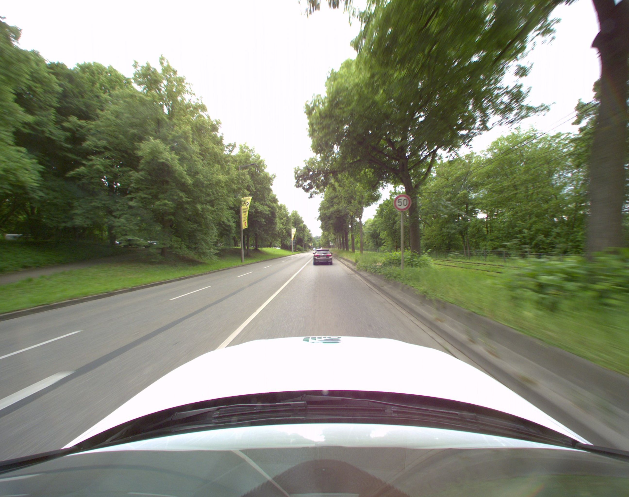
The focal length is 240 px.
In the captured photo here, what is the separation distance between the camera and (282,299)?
22.8ft

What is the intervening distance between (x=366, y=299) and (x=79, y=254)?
74.4 ft

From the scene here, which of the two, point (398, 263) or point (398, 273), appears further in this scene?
point (398, 263)

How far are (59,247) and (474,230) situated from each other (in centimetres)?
3931

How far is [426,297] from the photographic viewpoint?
17.9ft

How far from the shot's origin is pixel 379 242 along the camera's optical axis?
7837 centimetres

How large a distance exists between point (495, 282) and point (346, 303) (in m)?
3.40

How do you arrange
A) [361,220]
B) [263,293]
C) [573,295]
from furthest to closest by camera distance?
[361,220] > [263,293] > [573,295]

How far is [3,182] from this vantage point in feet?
31.9

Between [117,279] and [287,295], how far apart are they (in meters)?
9.61

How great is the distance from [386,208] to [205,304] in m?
56.1

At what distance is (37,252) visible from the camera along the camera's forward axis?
612 inches

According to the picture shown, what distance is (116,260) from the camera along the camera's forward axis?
17.5 meters

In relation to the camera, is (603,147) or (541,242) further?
(541,242)

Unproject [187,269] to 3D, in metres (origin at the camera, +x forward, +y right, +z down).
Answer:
(17.30, -9.69, 1.64)

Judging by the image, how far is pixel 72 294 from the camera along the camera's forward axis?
8.04 meters

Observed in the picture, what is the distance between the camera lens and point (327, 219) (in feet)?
113

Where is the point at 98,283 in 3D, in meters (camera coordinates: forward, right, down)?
(10.46, -9.80, 1.60)

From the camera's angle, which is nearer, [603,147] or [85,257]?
[603,147]

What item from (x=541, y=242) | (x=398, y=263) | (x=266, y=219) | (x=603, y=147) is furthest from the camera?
(x=266, y=219)

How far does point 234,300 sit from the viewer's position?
6.99 metres

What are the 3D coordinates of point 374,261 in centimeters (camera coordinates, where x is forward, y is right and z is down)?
(1362, 321, 83)

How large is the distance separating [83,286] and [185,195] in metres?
8.19
